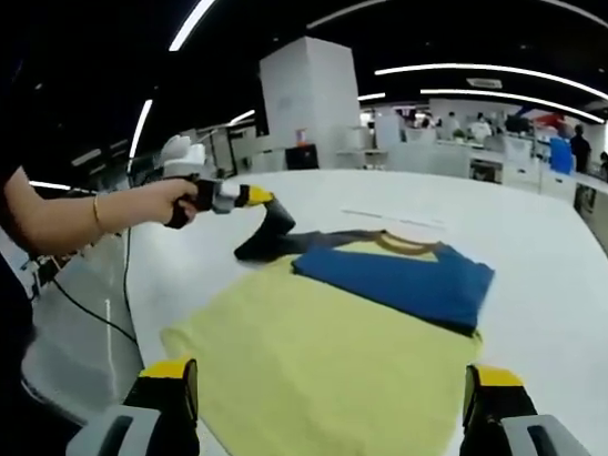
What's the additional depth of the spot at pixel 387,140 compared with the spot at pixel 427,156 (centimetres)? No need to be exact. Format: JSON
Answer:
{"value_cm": 134}
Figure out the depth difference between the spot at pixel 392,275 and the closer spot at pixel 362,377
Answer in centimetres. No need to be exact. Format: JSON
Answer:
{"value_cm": 13}
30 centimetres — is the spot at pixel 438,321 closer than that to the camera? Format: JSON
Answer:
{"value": true}
